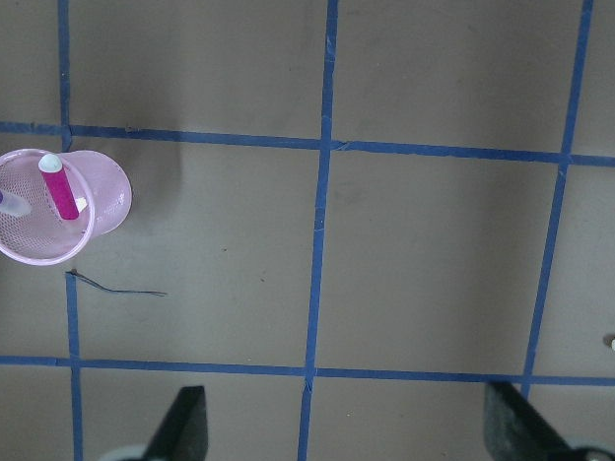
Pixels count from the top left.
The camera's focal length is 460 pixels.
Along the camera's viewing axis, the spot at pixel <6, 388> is 0.490 m out.
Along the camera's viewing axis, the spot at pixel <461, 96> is 0.441 m out.
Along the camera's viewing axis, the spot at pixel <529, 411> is 0.124 m out.
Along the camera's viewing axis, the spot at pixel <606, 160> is 0.457 m out.
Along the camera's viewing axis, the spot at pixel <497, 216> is 0.466 m out.
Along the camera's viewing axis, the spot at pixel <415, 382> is 0.502 m out.
